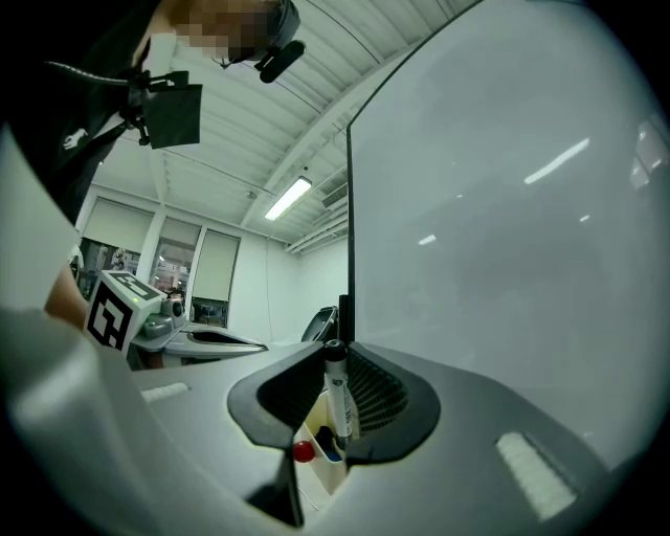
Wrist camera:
Query: Not the pixel distance, the real one: how far is the white marker near [336, 404] from the spot at pixel [273, 298]? No need to be exact.
Result: ~3536 millimetres
Query: Okay, the spot at pixel [302, 196] versus the white marker near [336, 404]: which one's closer to the camera?
Result: the white marker near [336, 404]
Query: the camera and the spot at pixel [224, 265] more than 1000 millimetres apart?
Result: yes
